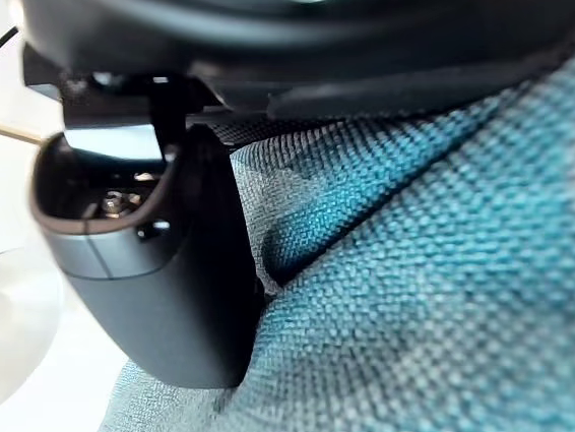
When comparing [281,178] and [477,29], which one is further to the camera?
[281,178]

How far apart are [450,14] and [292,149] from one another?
1.58 inches

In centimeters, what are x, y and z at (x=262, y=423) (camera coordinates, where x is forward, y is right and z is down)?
(5.9, -0.5, 4.0)

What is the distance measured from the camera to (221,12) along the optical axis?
41 millimetres

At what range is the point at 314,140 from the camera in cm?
6.9

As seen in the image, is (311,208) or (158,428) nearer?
(311,208)

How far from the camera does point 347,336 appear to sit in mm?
54

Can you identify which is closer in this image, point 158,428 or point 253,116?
point 253,116

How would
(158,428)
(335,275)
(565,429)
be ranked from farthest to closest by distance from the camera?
1. (158,428)
2. (335,275)
3. (565,429)

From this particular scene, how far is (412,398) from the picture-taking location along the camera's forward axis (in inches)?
1.77

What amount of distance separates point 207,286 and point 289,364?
0.023 meters

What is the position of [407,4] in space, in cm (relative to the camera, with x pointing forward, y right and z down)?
(3.9, 1.5, -2.6)

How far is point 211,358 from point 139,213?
39mm

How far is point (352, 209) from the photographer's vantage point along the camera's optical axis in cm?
6.2

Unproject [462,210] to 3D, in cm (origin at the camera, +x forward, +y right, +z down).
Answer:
(4.6, 2.7, -0.1)

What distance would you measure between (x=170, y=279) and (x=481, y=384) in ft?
0.177

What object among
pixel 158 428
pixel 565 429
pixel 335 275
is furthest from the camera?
pixel 158 428

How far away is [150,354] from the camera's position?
0.236 feet

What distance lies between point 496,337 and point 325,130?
4.8 cm

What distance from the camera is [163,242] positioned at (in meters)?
0.054

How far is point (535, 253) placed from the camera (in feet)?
0.136

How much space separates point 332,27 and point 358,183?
2.8 centimetres

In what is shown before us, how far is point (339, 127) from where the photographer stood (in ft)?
0.213
